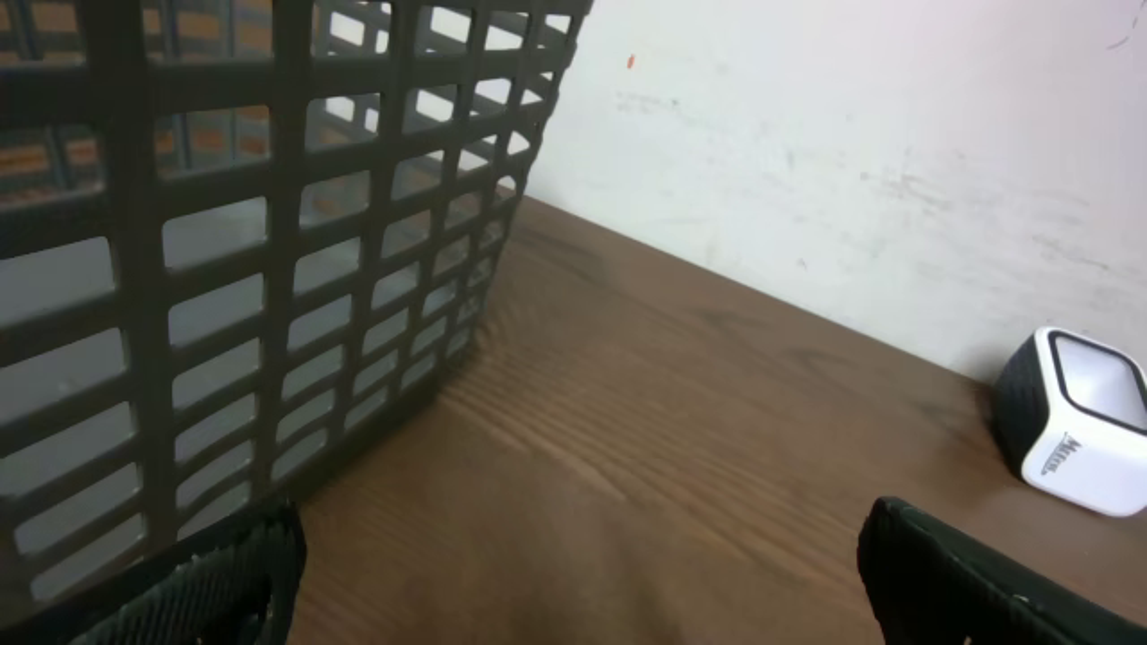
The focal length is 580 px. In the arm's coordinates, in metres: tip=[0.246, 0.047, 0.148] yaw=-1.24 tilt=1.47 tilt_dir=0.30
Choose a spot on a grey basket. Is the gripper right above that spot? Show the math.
Grey basket: pixel (269, 158)
Spot straight below the gripper: below the picture
Gap right in the picture ~ -0.081 m
Gap up in the picture ~ 0.074 m
Picture right, in the arm's axes = (cos(yaw), sin(yaw)) = (cos(-1.24), sin(-1.24)) = (0.325, -0.946)
Picture up, in the arm's axes = (-sin(yaw), cos(yaw)) = (0.946, 0.325)
Move = gap right * picture right + gap up * picture up = -0.081 * (0.325, -0.946) + 0.074 * (0.946, 0.325) = (0.044, 0.101) m
Target = tip + move = (0.246, 0.047) + (0.044, 0.101) = (0.290, 0.148) m
Length of the move = sqrt(0.044**2 + 0.101**2) = 0.110 m
Lined up (within 0.02 m)? 0.110 >= 0.02, so no
